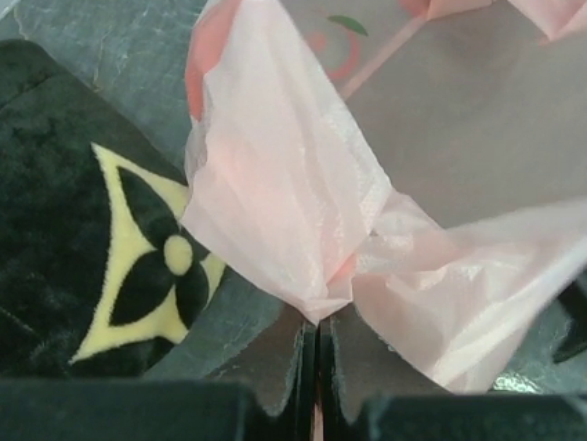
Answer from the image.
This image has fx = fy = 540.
Weighing pixel <86, 152> against pixel <134, 79> for camera distance, the nearer is pixel <86, 152>.
The range from the camera to pixel <105, 203> is 0.348 metres.
Of pixel <199, 338> and pixel <373, 296>, the lower depth value goes to pixel <373, 296>.
